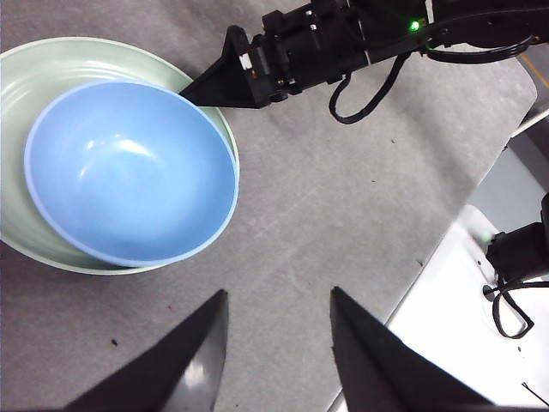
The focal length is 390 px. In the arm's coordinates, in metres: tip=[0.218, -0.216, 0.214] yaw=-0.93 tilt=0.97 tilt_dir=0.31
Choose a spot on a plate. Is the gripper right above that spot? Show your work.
Plate: pixel (52, 64)
Spot straight below the gripper: (168, 378)
Error right in the picture: about -0.124 m
Error up in the picture: about 0.206 m
Picture right, in the arm's axes = (cos(yaw), sin(yaw)) = (cos(-0.93), sin(-0.93)) = (0.598, -0.802)
Picture up, in the arm's axes = (-sin(yaw), cos(yaw)) = (0.802, 0.598)
Move = error right * picture right + error up * picture up = -0.124 * (0.598, -0.802) + 0.206 * (0.802, 0.598) = (0.091, 0.223) m
Target = tip + move = (0.218, -0.216) + (0.091, 0.223) = (0.309, 0.007) m
Distance to move = sqrt(0.091^2 + 0.223^2) = 0.241 m
Lined up (within 0.02 m)? 0.241 >= 0.02, so no
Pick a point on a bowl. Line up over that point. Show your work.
Bowl: pixel (129, 171)
Spot straight below the gripper: (168, 378)
Error right in the picture: about -0.055 m
Error up in the picture: about 0.144 m
Picture right, in the arm's axes = (cos(yaw), sin(yaw)) = (cos(-0.93), sin(-0.93)) = (0.598, -0.802)
Picture up, in the arm's axes = (-sin(yaw), cos(yaw)) = (0.802, 0.598)
Move = error right * picture right + error up * picture up = -0.055 * (0.598, -0.802) + 0.144 * (0.802, 0.598) = (0.083, 0.130) m
Target = tip + move = (0.218, -0.216) + (0.083, 0.130) = (0.301, -0.086) m
Distance to move = sqrt(0.083^2 + 0.130^2) = 0.154 m
Already lined up (within 0.02 m)? 0.154 >= 0.02, so no
